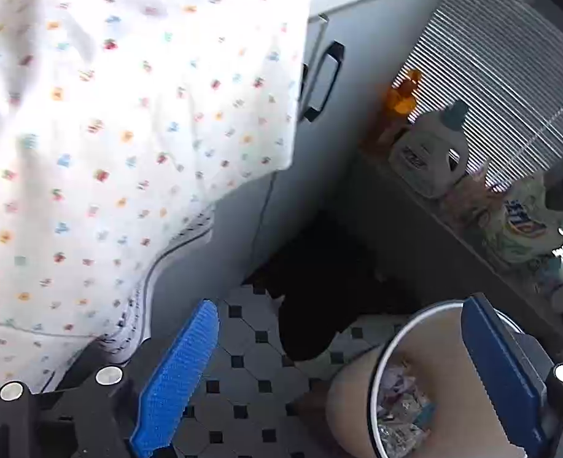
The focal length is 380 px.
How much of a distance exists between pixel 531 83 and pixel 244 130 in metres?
0.637

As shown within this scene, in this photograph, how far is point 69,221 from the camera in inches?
7.39

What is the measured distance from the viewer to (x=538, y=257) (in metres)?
0.757

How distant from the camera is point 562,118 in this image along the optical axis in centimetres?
58.3

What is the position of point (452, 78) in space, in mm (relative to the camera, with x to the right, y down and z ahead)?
(363, -325, 710)

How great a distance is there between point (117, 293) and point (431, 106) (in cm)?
77.8

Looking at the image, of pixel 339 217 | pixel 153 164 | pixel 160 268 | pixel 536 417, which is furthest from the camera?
pixel 339 217

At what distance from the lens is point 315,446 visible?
0.912m

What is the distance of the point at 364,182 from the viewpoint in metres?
0.925

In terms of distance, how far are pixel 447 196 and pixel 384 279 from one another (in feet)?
1.346

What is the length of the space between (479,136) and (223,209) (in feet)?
2.013

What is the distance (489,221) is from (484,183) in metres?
0.091

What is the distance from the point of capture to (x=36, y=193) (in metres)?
0.160

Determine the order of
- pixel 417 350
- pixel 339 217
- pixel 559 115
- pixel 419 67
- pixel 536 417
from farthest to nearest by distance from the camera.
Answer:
pixel 339 217 > pixel 419 67 > pixel 559 115 > pixel 417 350 > pixel 536 417

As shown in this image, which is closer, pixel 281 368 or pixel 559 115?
pixel 559 115

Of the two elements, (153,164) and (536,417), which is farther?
(153,164)

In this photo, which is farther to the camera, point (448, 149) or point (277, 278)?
point (277, 278)

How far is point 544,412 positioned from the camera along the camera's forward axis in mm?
58

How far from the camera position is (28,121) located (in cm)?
13.9

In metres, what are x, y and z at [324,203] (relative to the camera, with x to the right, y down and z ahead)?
(0.124, -0.073, 1.089)

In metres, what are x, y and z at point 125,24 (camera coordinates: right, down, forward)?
(-0.087, -0.105, 0.167)

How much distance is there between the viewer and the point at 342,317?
3.539ft

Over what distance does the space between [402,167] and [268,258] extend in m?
0.424
